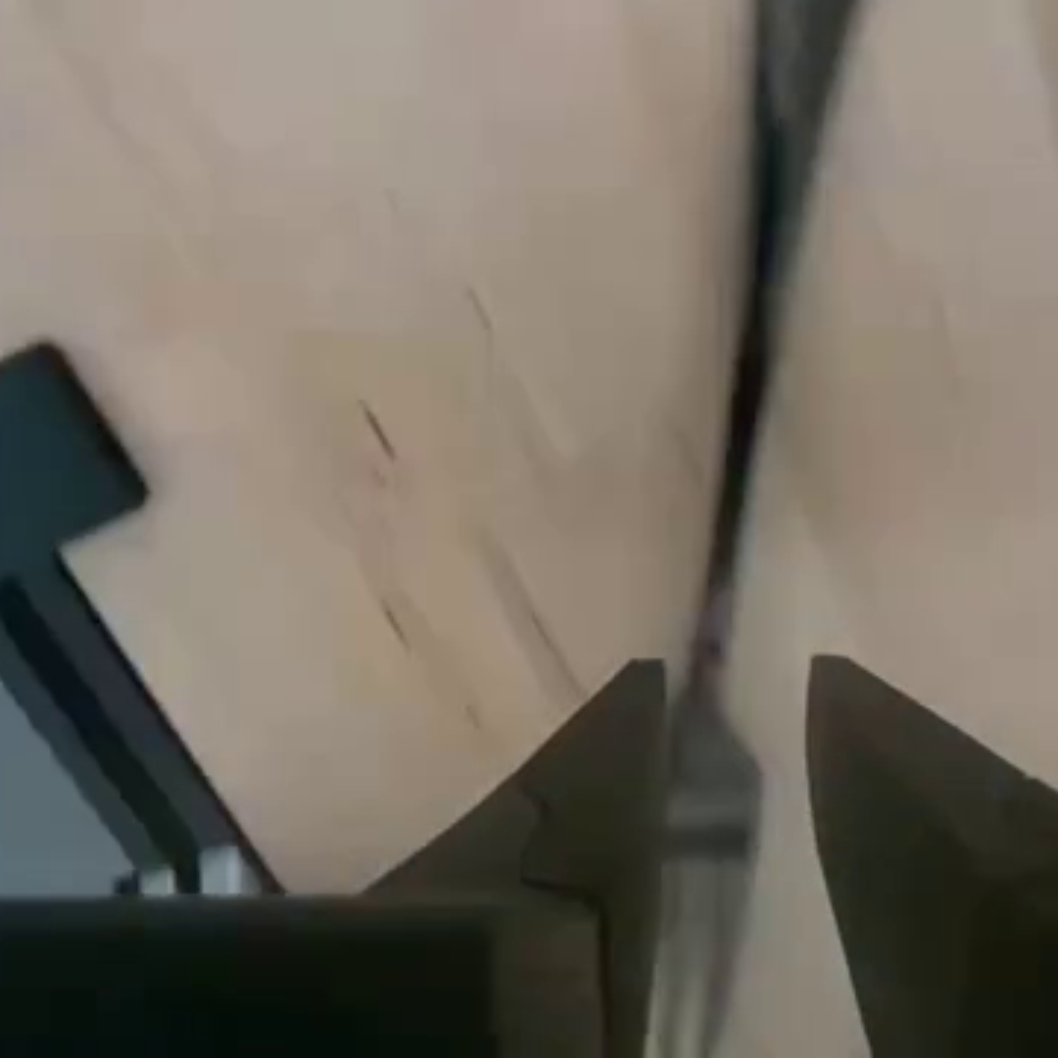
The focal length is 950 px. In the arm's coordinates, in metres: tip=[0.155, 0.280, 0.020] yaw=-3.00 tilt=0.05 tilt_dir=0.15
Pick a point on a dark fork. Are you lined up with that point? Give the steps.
Dark fork: pixel (733, 518)
Spot straight below the gripper: (737, 587)
Error right in the picture ≈ -0.001 m
Error up in the picture ≈ 0.010 m
Picture right, in the arm's axes = (cos(yaw), sin(yaw)) = (cos(-3.00), sin(-3.00)) = (-0.990, -0.141)
Picture up, in the arm's axes = (-sin(yaw), cos(yaw)) = (0.141, -0.990)
Move = error right × picture right + error up × picture up = -0.001 × (-0.990, -0.141) + 0.010 × (0.141, -0.990) = (0.002, -0.010) m
New position = tip + move = (0.155, 0.280) + (0.002, -0.010) = (0.157, 0.270) m
Length of the move = √(0.002² + (-0.010)²) = 0.010 m
Lined up (within 0.02 m)? 0.010 < 0.02, so yes
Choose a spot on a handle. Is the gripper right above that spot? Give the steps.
Handle: pixel (747, 351)
Spot straight below the gripper: (737, 587)
Error right in the picture ≈ 0.001 m
Error up in the picture ≈ 0.033 m
Picture right, in the arm's axes = (cos(yaw), sin(yaw)) = (cos(-3.00), sin(-3.00)) = (-0.990, -0.141)
Picture up, in the arm's axes = (-sin(yaw), cos(yaw)) = (0.141, -0.990)
Move = error right × picture right + error up × picture up = 0.001 × (-0.990, -0.141) + 0.033 × (0.141, -0.990) = (0.004, -0.033) m
New position = tip + move = (0.155, 0.280) + (0.004, -0.033) = (0.159, 0.247) m
Length of the move = √(0.004² + (-0.033)²) = 0.033 m
Lined up (within 0.02 m)? 0.033 ≥ 0.02, so no
